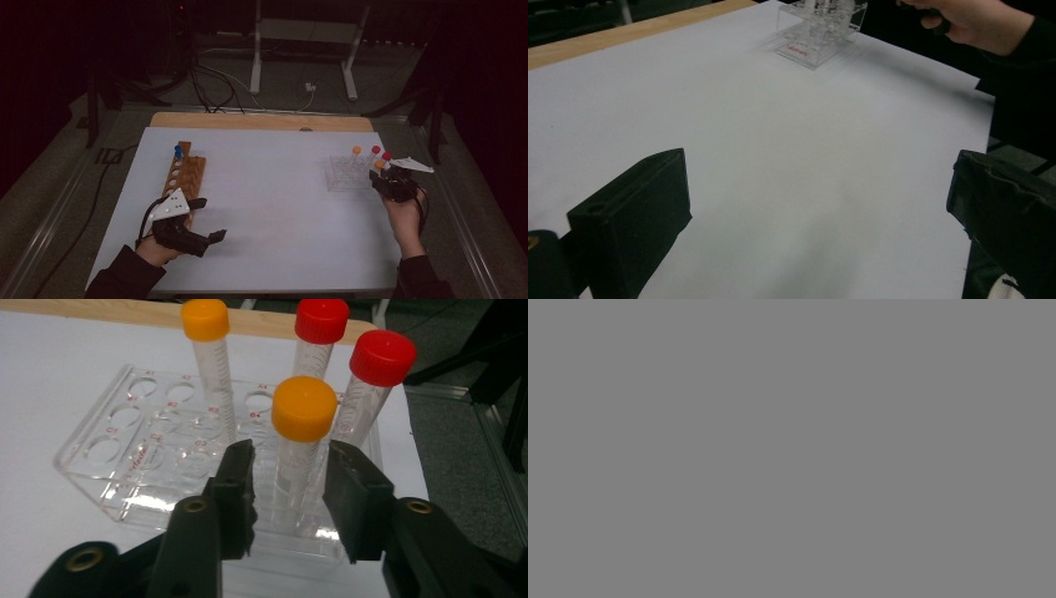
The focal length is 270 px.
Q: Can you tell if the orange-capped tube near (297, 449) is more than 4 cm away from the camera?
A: yep
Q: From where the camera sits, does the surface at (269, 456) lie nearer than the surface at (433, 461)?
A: yep
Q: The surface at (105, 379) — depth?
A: 27.1 cm
